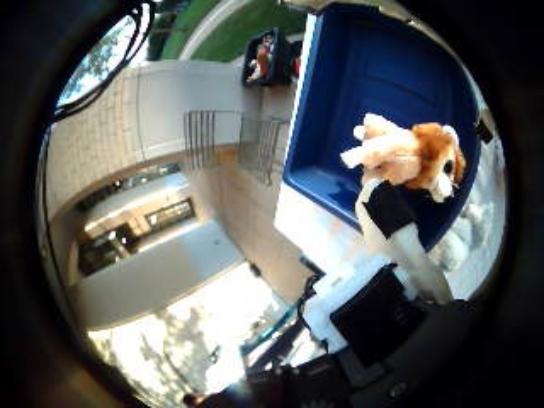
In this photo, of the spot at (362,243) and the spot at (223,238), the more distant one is the spot at (223,238).
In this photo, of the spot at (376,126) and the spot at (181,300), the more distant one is the spot at (181,300).
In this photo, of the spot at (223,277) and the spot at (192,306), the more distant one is the spot at (223,277).
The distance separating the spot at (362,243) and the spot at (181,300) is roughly 356 cm.
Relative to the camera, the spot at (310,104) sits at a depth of 15 cm.
